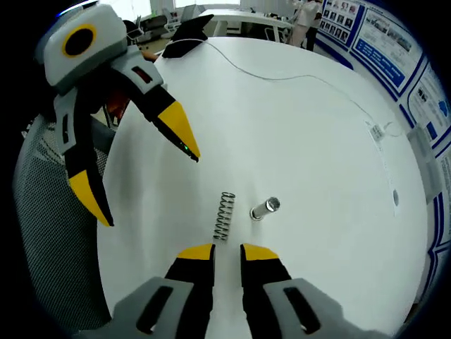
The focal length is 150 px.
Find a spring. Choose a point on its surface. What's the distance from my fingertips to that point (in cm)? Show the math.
Where the fingertips would meet: at (232, 242), depth: about 12.5 cm
Spring: at (227, 198), depth: about 16.6 cm
Forward = object depth - fingertip depth = 16.6 - 12.5 = 4.1 cm
Right of the fingertips: about -0.4 cm
Down from the fingertips: about -3.5 cm
Distance = sqrt(forward^2 + right^2 + down^2) = sqrt(4.1^2 + (-0.4)^2 + (-3.5)^2) = 5.4 cm
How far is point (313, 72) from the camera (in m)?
0.321
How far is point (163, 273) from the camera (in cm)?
13.0
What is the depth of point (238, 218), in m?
0.160
